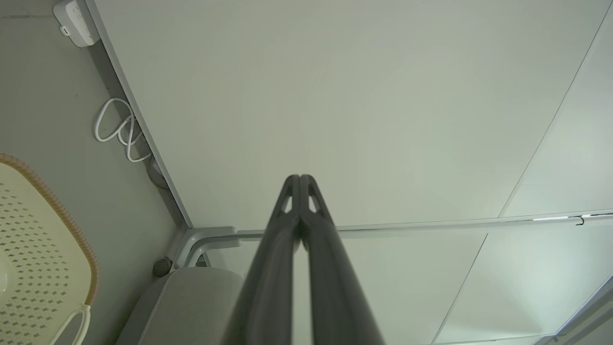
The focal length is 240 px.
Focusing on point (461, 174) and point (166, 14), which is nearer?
point (166, 14)

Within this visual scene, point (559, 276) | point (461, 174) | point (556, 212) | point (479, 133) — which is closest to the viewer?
point (479, 133)

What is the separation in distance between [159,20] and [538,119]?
102.3 centimetres

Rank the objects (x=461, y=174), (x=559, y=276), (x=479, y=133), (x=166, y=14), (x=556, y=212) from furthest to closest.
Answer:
(x=559, y=276), (x=556, y=212), (x=461, y=174), (x=479, y=133), (x=166, y=14)

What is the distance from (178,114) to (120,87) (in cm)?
21.3

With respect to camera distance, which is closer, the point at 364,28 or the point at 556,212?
the point at 364,28

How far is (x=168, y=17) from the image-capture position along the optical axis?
51.1 cm

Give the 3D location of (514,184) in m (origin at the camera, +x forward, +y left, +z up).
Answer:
(0.776, -0.714, -0.068)

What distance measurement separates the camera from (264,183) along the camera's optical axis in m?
0.772

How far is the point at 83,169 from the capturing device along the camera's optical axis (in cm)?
53.6

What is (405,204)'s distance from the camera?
0.828 meters

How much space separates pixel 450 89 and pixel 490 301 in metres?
1.214

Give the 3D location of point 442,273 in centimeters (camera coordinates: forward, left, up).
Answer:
(104.3, -62.2, -49.6)

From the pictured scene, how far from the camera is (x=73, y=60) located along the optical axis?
0.518 metres

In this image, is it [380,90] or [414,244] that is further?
[414,244]

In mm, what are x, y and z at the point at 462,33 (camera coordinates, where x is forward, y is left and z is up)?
(531, -366, 304)

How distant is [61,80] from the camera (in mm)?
489

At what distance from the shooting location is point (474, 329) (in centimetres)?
135.3

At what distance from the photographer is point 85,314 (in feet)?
1.158

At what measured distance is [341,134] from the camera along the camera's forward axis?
0.678 meters

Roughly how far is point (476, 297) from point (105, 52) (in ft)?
5.873

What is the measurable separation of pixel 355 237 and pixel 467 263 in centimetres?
53.8

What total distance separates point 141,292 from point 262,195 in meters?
0.468
